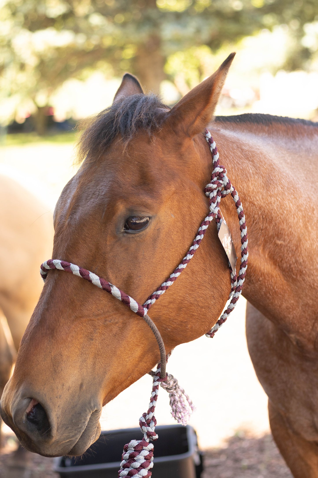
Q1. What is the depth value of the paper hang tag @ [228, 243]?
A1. 44 in.

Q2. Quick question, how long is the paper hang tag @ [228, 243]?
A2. 4 in.

